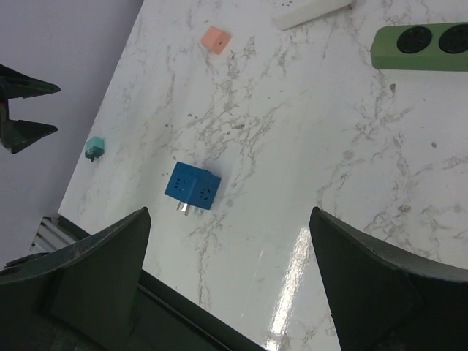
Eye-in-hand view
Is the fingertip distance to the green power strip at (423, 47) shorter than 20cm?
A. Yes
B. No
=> B
